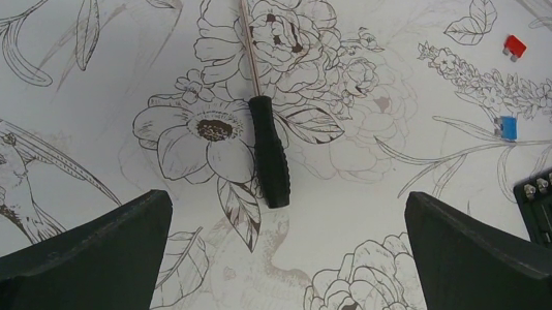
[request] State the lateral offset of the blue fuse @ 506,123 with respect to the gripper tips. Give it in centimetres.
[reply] Close to 18.7 centimetres right.
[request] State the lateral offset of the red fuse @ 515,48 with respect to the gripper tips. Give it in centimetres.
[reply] Close to 20.4 centimetres right.
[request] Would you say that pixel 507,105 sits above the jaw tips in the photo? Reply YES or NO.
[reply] YES.
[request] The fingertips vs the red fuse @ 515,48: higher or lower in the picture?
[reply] The fingertips are lower in the picture.
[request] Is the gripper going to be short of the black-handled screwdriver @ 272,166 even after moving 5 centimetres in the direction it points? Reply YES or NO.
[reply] YES
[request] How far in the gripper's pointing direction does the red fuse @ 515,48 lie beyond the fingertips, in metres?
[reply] 0.215 metres along the approach axis.
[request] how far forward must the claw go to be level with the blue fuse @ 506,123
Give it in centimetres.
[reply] 15.3 centimetres ahead.
